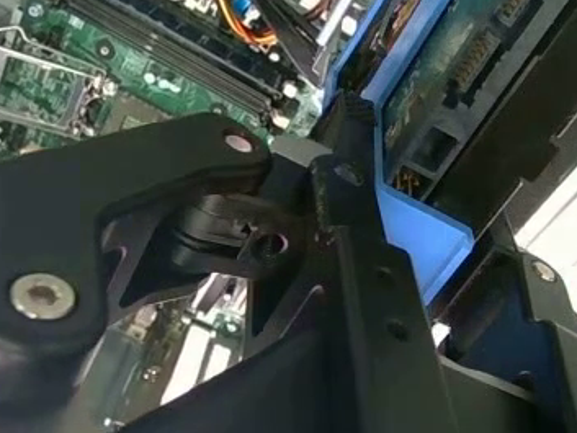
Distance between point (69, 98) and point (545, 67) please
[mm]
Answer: 361 millimetres
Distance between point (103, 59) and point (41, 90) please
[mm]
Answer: 48 millimetres
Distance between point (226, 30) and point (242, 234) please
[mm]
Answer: 285 millimetres
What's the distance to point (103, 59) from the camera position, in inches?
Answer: 15.9 inches
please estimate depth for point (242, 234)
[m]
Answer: 0.108 metres
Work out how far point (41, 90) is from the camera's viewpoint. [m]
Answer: 0.421 metres
